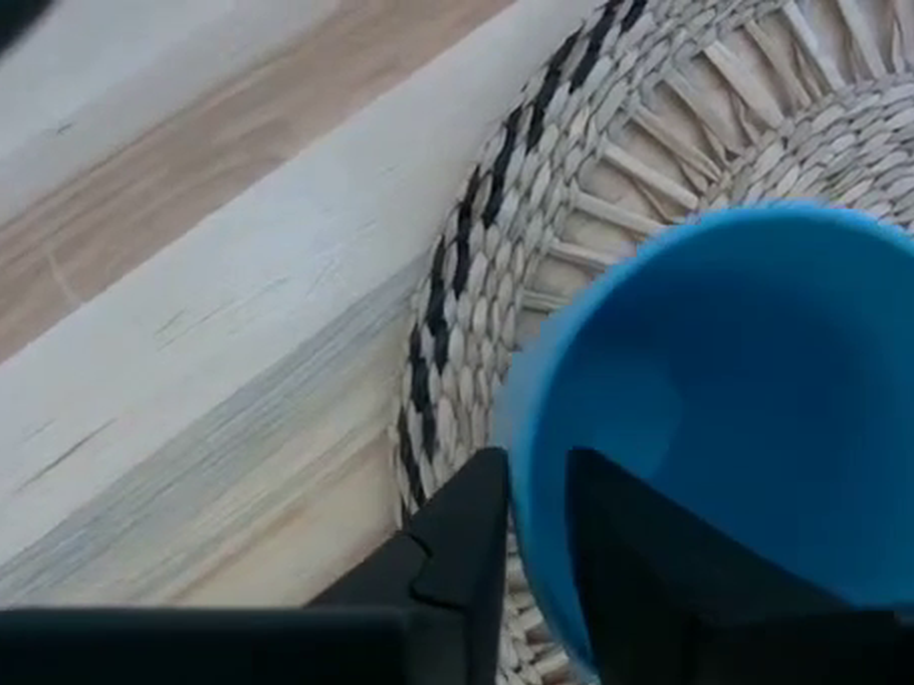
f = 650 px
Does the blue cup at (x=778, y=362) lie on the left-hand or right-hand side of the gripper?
Going by the photo, right.
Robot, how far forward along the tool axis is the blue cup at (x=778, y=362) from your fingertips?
Roughly 3.4cm ahead of the tips.
